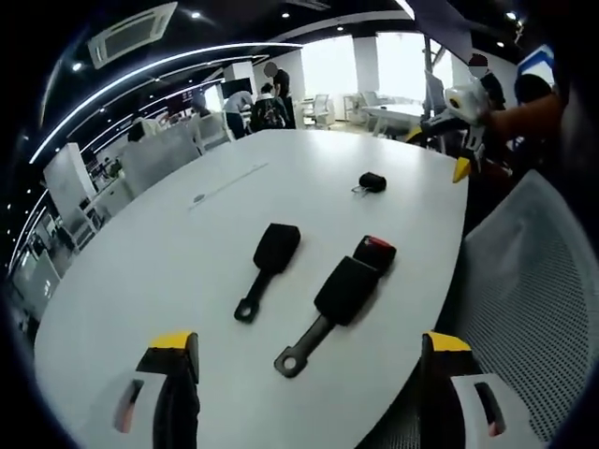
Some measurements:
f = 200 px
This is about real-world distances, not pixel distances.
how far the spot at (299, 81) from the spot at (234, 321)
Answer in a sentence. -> The spot at (299, 81) and the spot at (234, 321) are 520.5 centimeters apart.
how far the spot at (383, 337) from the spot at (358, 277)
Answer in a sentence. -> The spot at (383, 337) and the spot at (358, 277) are 7.4 centimeters apart.
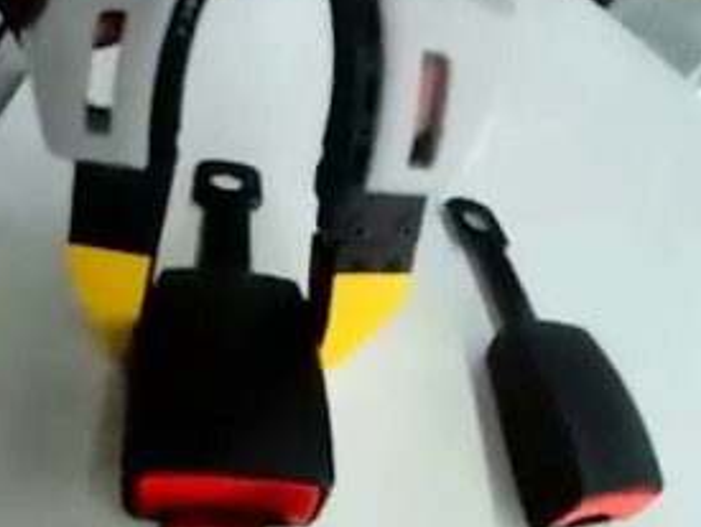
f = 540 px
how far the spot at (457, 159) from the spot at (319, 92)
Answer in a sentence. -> The spot at (457, 159) and the spot at (319, 92) are 19.9 centimeters apart.
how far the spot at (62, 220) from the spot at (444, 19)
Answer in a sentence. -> The spot at (62, 220) and the spot at (444, 19) are 15.4 centimeters apart.
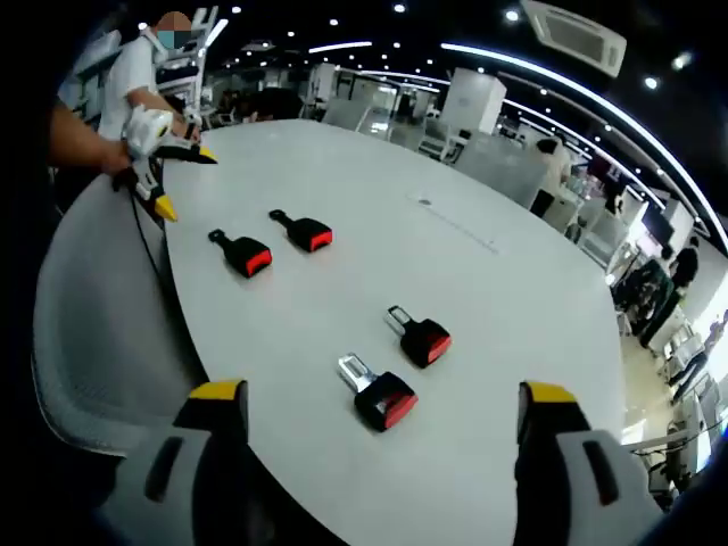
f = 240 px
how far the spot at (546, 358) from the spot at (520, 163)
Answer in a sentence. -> The spot at (546, 358) and the spot at (520, 163) are 99.0 centimeters apart.
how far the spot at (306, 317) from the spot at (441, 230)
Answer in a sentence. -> The spot at (306, 317) and the spot at (441, 230) are 37.5 centimeters apart.
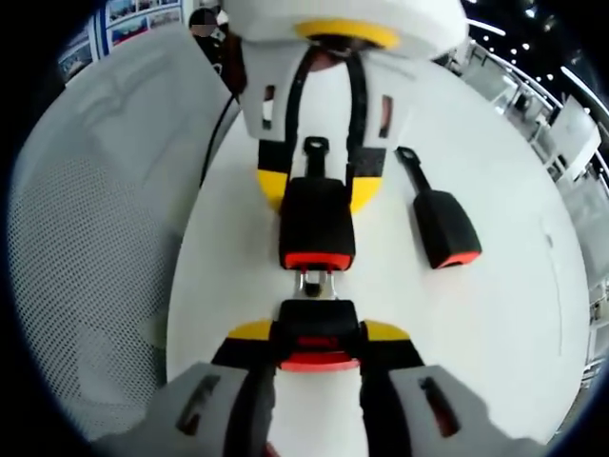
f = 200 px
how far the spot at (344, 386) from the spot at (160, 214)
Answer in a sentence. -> The spot at (344, 386) and the spot at (160, 214) are 21.3 centimeters apart.
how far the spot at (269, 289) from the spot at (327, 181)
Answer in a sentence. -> The spot at (269, 289) and the spot at (327, 181) are 9.5 centimeters apart.
